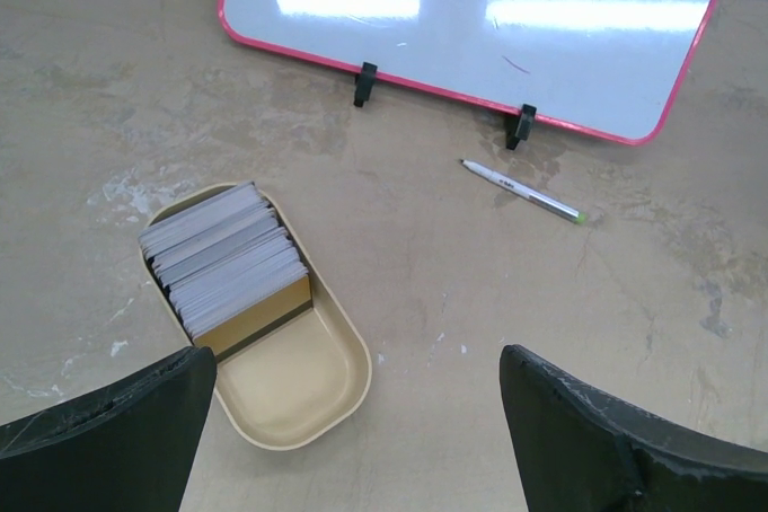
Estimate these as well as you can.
measured fingertip distance to the pen at (577, 217):
377 millimeters
L/R offset to the tan oval dish at (294, 380):
56 millimeters left
viewer distance to the tan oval dish at (294, 380):
360 millimeters
